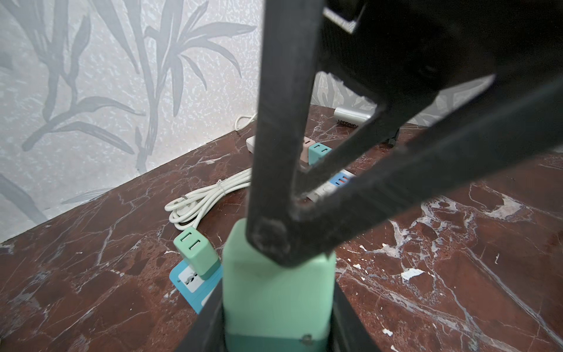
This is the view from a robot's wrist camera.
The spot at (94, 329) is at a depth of 24 cm.
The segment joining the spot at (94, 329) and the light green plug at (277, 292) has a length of 31 cm.
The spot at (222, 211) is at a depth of 36 cm.
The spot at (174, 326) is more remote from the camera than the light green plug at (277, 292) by 16 cm.
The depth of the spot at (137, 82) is 47 cm.
